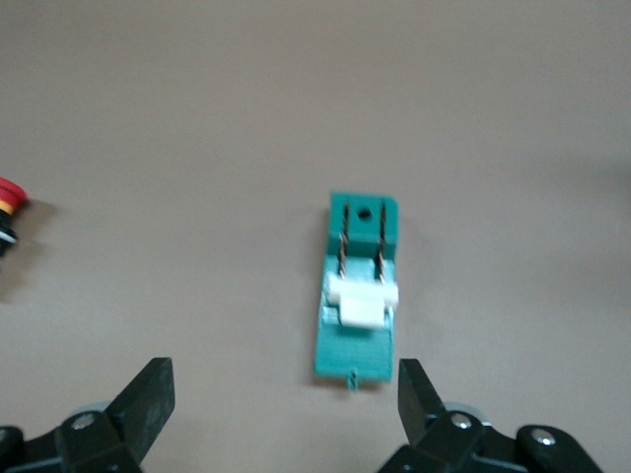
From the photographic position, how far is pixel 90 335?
0.24m

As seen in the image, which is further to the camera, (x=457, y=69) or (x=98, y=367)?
(x=457, y=69)

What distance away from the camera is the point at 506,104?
0.32 metres

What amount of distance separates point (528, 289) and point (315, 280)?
0.14 metres

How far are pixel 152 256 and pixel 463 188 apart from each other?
23.3 centimetres

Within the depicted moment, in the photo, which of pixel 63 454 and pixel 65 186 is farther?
pixel 65 186

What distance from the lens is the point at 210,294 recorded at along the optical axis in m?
0.25

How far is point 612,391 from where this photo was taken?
0.746 ft

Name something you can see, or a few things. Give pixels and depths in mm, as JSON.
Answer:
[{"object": "load switch", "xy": [361, 296], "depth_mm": 204}]

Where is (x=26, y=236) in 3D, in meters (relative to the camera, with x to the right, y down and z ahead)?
(-0.210, -0.003, 0.273)

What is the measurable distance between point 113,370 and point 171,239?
91 mm

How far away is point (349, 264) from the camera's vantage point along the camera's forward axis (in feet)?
0.75

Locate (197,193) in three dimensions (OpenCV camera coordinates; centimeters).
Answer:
(-9.1, -3.5, 28.7)

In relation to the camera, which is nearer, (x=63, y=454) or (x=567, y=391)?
(x=63, y=454)

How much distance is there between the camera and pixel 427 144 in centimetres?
30.6

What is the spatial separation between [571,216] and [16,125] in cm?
44.5

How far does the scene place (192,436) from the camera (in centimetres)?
21.8

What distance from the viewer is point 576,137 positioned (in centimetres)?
30.9
